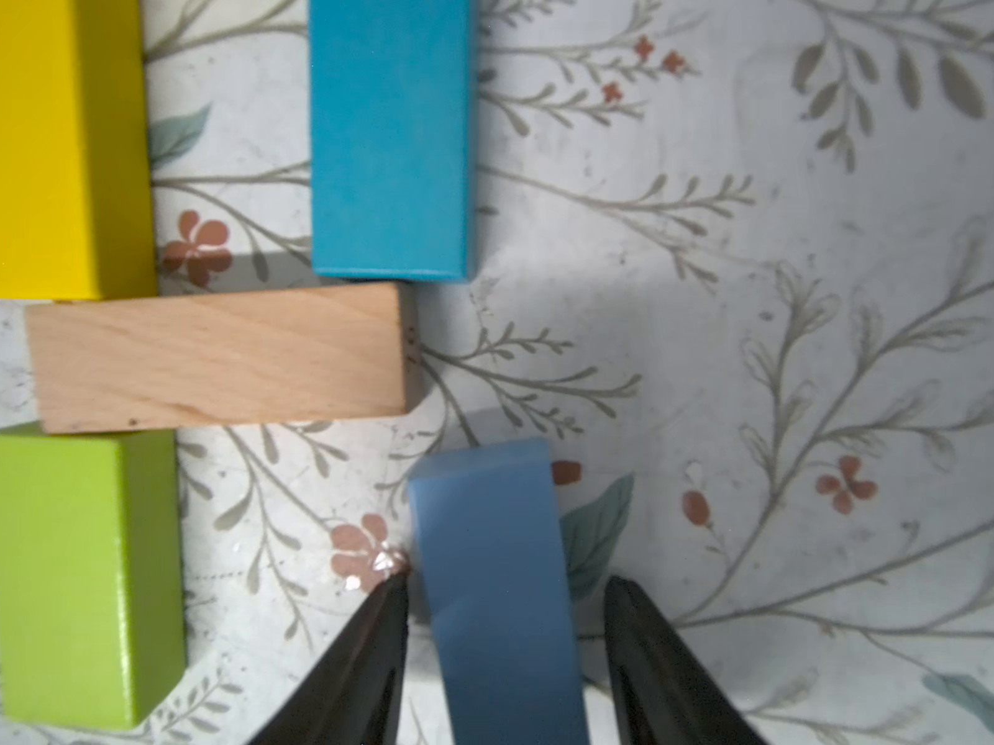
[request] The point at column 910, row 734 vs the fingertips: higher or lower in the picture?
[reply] lower
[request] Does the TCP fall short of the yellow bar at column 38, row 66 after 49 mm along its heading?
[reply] no
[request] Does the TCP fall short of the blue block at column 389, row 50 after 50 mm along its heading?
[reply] no
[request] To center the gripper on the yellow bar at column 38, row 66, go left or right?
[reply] left
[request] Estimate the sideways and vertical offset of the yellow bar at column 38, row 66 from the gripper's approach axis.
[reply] left: 8.8 cm; up: 10.0 cm
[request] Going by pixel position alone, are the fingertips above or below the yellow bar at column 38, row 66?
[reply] below
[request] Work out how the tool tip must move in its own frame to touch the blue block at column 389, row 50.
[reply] left: 2.2 cm; up: 10.2 cm; forward: 2.8 cm
